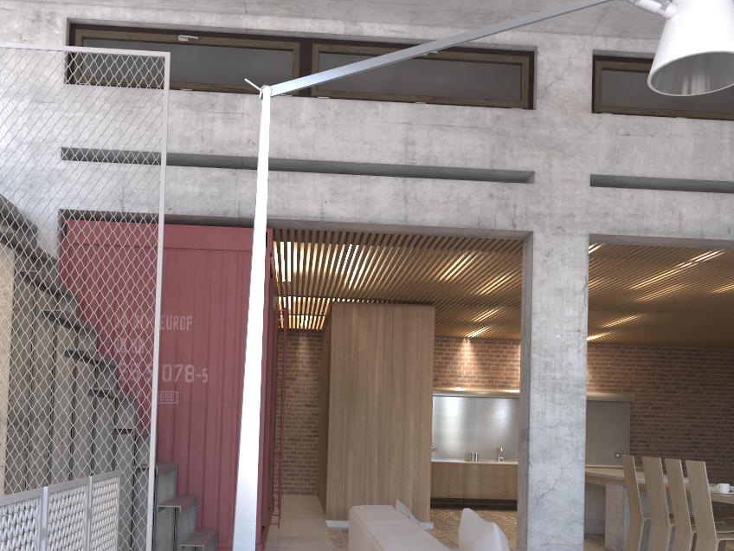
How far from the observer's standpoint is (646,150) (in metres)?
7.52

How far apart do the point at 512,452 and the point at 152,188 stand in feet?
31.5

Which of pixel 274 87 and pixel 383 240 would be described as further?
pixel 383 240

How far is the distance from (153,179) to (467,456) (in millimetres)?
9170

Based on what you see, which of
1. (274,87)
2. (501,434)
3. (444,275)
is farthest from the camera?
(501,434)

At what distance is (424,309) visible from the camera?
36.1ft

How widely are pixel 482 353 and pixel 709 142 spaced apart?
314 inches

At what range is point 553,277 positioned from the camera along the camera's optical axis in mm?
7187

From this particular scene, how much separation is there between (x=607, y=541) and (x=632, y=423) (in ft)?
21.6

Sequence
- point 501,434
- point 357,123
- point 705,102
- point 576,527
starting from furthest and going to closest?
1. point 501,434
2. point 705,102
3. point 357,123
4. point 576,527

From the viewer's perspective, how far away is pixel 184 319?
690 cm

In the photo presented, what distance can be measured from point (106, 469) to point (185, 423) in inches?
31.4

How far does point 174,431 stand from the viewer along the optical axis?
669 centimetres

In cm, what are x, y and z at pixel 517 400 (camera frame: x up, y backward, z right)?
(-239, -1448, 288)

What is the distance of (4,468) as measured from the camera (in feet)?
20.9

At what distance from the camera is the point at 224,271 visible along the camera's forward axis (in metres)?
7.03

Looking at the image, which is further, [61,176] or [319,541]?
[319,541]

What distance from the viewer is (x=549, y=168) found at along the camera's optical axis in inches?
291

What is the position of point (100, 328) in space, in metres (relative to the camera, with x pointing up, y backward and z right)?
(-0.47, -6.81, -2.41)

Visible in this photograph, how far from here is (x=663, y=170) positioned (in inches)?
295

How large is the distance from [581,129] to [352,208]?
2277 mm

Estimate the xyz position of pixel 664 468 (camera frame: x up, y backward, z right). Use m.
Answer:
(-3.82, -14.92, 5.93)

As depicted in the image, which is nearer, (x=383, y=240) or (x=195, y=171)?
(x=195, y=171)
